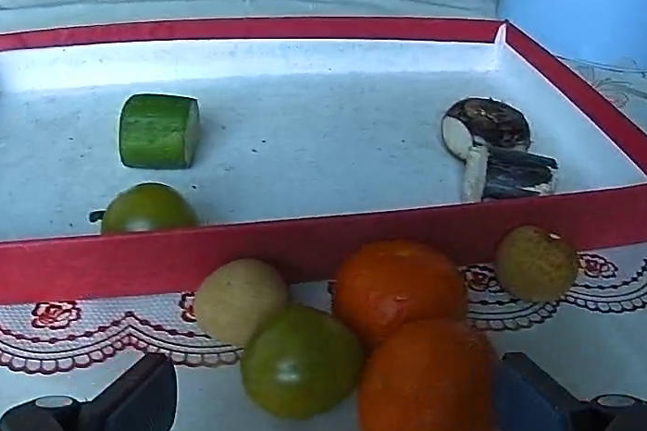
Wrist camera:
In which direction, leftward or rightward from the camera, would a sideways sweep of the orange @ (428,383) bring it into contact with the green tomato @ (304,362)?
Leftward.

If the green tomato @ (304,362) were spun around to face directly toward the orange @ (428,383), which side of the picture would it be facing, left or right?
Right.

